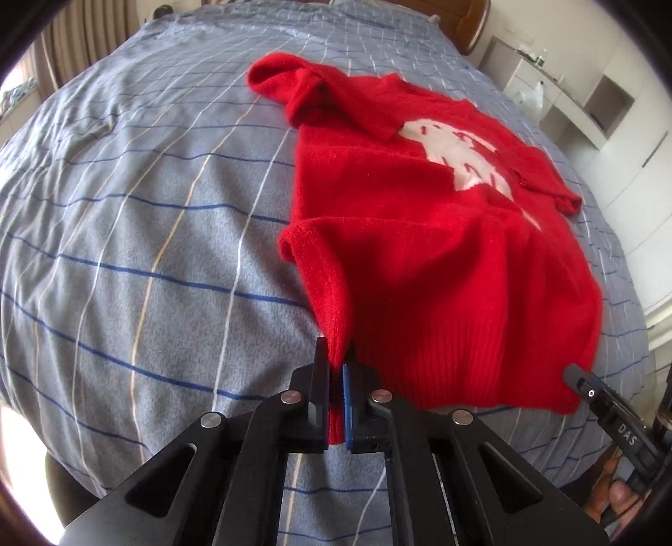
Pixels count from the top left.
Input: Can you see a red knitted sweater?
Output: yes
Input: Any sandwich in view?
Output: no
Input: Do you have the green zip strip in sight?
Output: no
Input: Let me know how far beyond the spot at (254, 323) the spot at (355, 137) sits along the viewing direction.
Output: Something like 7.6 centimetres.
